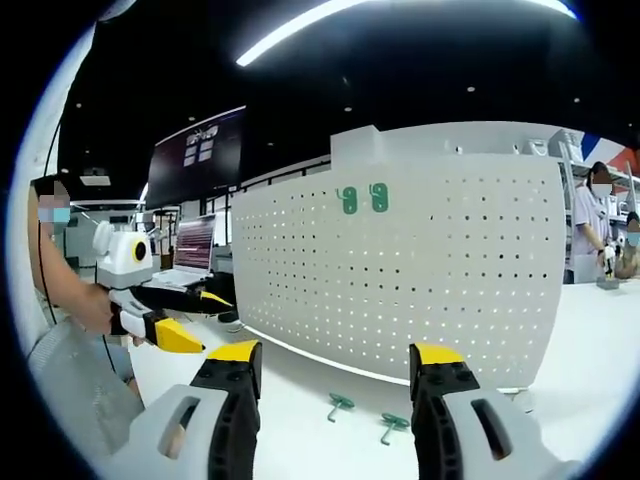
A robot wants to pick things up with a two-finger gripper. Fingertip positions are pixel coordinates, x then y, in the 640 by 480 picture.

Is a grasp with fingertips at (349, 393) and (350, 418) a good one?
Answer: Yes

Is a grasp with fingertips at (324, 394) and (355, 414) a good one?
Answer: Yes

